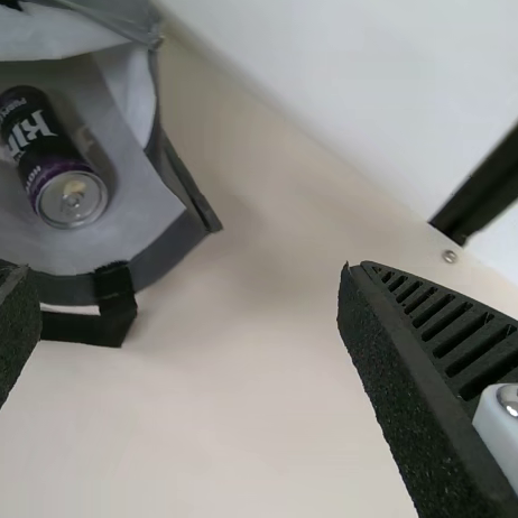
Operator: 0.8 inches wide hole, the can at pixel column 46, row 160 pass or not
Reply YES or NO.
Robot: NO
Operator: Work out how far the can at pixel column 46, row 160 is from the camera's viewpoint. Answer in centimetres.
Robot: roughly 32.4 centimetres
